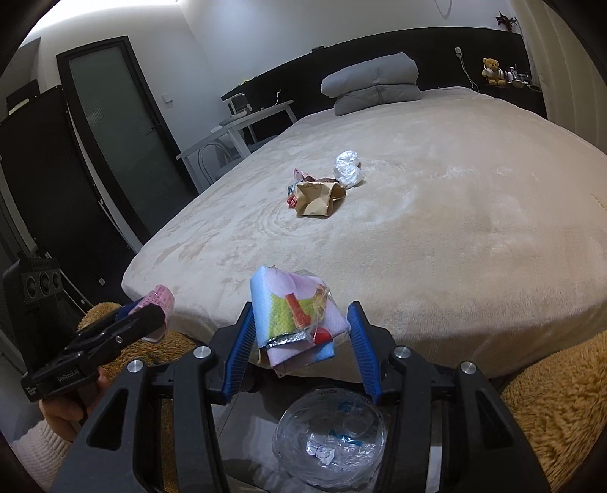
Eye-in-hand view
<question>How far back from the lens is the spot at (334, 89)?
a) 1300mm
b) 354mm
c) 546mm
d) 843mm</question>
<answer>a) 1300mm</answer>
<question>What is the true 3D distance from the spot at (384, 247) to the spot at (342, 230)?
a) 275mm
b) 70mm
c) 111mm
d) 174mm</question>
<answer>b) 70mm</answer>
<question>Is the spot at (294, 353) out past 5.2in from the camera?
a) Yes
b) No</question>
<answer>b) No</answer>
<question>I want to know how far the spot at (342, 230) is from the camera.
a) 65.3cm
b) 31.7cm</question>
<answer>b) 31.7cm</answer>
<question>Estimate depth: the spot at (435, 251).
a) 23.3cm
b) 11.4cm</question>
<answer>a) 23.3cm</answer>
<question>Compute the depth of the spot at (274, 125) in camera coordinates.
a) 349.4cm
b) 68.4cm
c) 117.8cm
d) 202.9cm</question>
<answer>d) 202.9cm</answer>
